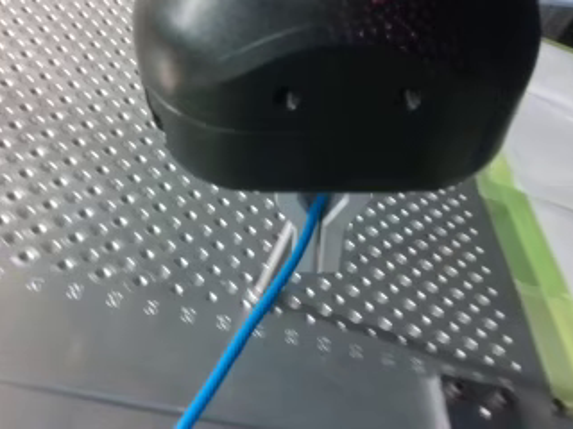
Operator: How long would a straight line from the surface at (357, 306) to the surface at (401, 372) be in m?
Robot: 0.048 m
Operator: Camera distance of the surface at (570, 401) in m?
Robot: 0.344 m
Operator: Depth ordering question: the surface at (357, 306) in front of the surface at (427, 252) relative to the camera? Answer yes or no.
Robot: yes
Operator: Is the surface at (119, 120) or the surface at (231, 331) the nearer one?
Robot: the surface at (231, 331)
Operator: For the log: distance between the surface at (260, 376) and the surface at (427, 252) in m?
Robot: 0.174 m
